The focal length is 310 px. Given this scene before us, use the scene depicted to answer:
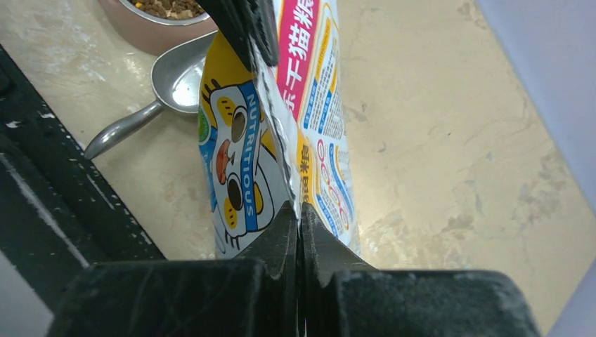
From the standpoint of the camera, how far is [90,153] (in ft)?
1.000

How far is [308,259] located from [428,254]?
0.469 meters

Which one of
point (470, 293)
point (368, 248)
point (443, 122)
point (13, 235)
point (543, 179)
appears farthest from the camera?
point (543, 179)

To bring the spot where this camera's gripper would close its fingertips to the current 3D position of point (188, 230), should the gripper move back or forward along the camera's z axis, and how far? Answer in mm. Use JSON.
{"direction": "forward", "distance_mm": 222}

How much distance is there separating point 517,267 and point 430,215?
0.224 metres

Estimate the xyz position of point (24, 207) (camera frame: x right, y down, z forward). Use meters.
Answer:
(-0.288, 0.036, 0.310)

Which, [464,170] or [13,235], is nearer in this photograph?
[13,235]

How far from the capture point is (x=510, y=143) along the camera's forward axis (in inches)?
23.12

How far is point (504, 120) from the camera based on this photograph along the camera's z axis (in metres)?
0.588

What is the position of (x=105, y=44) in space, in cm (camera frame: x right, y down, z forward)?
(-23.5, -15.3, 35.8)

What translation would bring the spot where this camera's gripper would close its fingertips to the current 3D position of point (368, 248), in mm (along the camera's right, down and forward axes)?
(98, 86, 306)

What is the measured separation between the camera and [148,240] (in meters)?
0.351

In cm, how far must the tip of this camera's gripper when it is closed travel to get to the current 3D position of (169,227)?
27.0

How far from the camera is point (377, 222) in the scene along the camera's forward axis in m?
0.463

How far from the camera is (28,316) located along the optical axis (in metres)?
0.303

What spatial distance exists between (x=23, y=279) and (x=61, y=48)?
0.251 metres

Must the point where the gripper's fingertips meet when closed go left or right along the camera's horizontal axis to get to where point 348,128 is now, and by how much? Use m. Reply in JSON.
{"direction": "right", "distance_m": 0.069}

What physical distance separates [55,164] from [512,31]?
0.790 meters

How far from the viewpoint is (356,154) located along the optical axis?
0.463 m

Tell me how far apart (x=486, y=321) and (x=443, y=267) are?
53.3 cm

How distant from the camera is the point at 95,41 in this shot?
355 mm

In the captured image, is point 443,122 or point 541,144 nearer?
point 443,122

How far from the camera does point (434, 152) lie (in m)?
0.517

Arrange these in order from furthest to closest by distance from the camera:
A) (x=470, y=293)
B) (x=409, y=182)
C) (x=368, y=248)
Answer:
(x=409, y=182)
(x=368, y=248)
(x=470, y=293)

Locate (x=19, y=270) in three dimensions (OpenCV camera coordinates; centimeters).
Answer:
(-28.6, 9.9, 30.4)

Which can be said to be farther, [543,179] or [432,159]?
[543,179]

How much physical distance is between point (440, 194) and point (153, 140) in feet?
1.453
